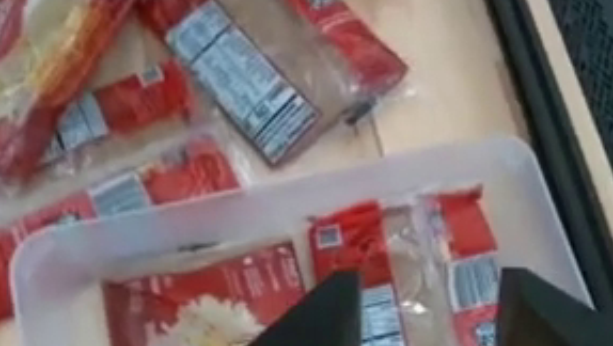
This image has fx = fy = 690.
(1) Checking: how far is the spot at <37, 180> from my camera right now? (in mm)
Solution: 378 mm
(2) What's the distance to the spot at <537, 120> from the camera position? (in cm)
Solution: 41.3 cm
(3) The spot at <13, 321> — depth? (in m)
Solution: 0.352 m
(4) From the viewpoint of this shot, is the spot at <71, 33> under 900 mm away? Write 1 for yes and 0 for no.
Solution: 1
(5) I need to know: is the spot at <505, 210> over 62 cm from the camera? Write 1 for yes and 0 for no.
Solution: 0
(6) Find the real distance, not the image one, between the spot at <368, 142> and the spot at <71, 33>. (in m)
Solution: 0.182 m
